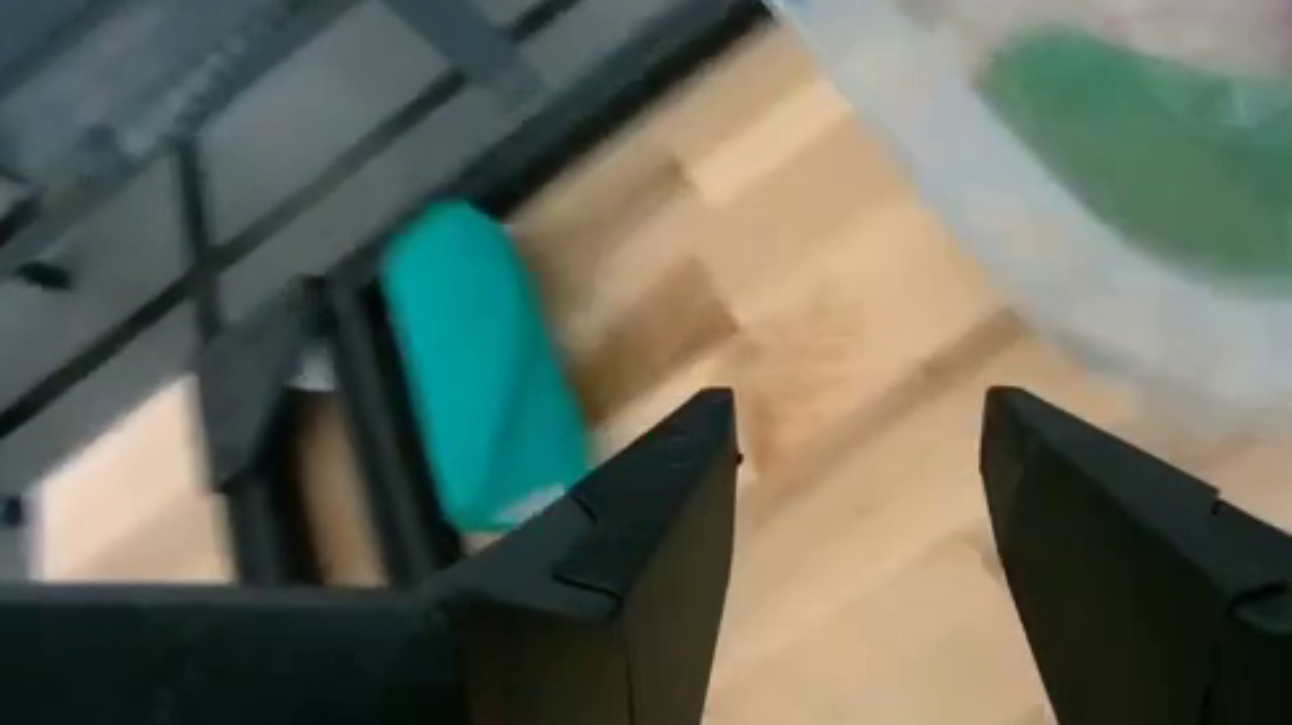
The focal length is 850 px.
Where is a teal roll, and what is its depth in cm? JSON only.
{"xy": [481, 395], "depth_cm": 27.0}
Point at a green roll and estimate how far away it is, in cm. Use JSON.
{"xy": [1181, 147], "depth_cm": 25.3}
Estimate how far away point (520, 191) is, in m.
0.332
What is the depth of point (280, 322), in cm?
32.8
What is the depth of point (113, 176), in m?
1.065
